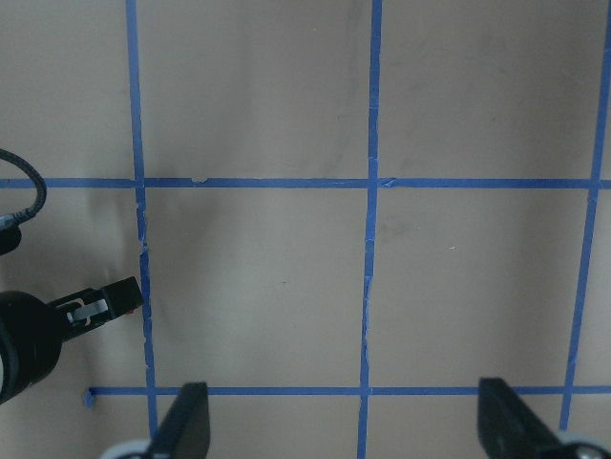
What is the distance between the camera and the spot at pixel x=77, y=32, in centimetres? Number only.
43.8
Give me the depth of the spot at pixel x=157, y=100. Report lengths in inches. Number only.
17.7
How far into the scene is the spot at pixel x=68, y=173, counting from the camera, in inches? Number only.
18.2
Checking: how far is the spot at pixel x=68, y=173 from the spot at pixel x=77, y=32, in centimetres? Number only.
14.0
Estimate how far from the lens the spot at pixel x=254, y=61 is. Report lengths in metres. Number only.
0.445
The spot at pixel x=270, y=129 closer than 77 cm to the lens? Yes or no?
Yes.
